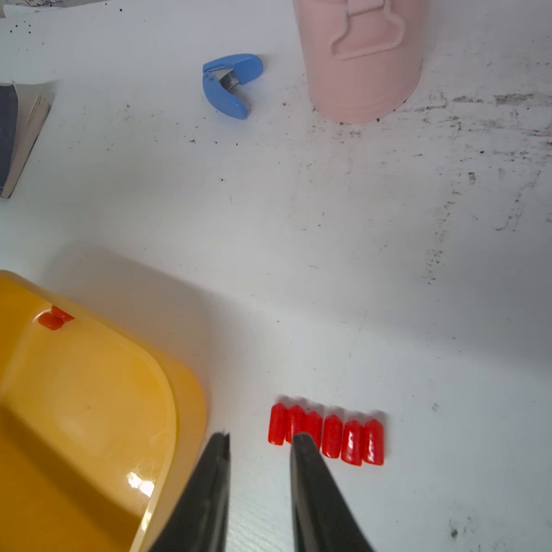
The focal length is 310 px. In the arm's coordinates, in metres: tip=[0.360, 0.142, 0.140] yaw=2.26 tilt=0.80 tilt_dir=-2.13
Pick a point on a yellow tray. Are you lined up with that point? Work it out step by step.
Yellow tray: at (71, 476)
Where the gripper would land if lowered vertically: (313, 406)
Gap right in the image ≈ -0.206 m
Gap up in the image ≈ -0.060 m
Image right, in the arm's axes = (cos(yaw), sin(yaw)) = (cos(2.26), sin(2.26)) = (-0.636, 0.772)
Image up, in the arm's axes = (-sin(yaw), cos(yaw)) = (-0.772, -0.636)
Move = gap right × image right + gap up × image up = -0.206 × (-0.636, 0.772) + (-0.060) × (-0.772, -0.636) = (0.177, -0.121) m
Goal = tip + move = (0.360, 0.142) + (0.177, -0.121) = (0.537, 0.021) m
Length of the move = √(0.177² + (-0.121)²) = 0.214 m
Lined up (within 0.02 m)? 0.214 ≥ 0.02, so no
